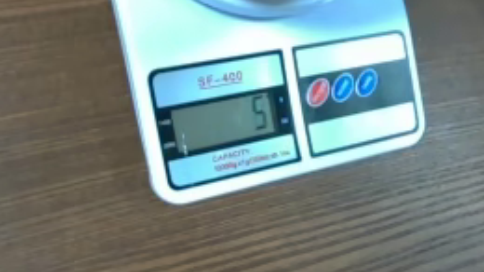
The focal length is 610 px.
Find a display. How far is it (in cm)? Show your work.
Position in the image: (226, 122)
Opposite edges: (175, 133), (274, 113)
Apparent span = √((274 − 175)² + (133 − 113)²) = 101 px
Physical span ≈ 4.9 cm
Depth = focal length × physical span ÷ apparent span = 610 × 4.9 ÷ 101 = 29.6 cm
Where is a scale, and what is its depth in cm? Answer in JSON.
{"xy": [276, 75], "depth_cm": 29.3}
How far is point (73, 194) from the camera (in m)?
0.273
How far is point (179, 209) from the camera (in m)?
0.290
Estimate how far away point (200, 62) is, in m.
0.279
